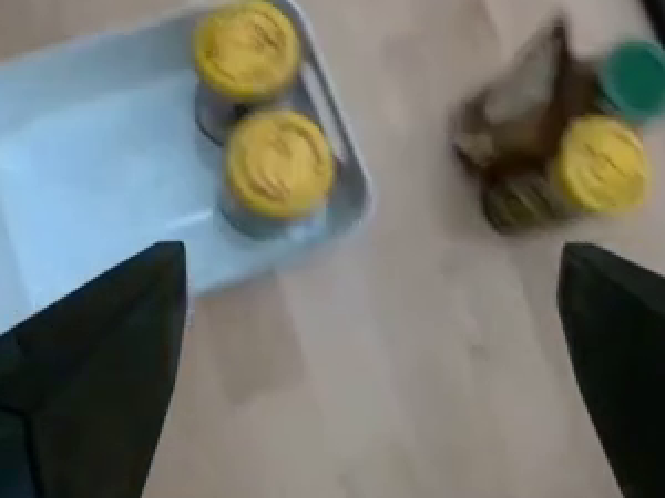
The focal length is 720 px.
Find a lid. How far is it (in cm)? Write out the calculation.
Location: (280, 151)
Edge pixels: (280, 111), (280, 218)
Size in the image = 218 - 111 = 107 px
Real size: about 4.8 cm
Distance from the camera = focal length * real size / size in the image = 720 * 4.8 / 107 = 32.3 cm
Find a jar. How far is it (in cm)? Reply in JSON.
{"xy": [595, 178], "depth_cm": 34.5}
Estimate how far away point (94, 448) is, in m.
0.071
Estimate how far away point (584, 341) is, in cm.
9.7
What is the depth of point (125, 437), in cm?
8.0
